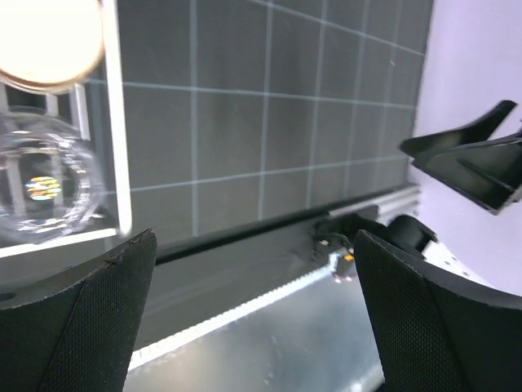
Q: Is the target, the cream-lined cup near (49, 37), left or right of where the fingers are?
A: Going by the photo, left.
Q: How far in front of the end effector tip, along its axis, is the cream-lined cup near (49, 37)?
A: About 8.7 centimeters along the axis.
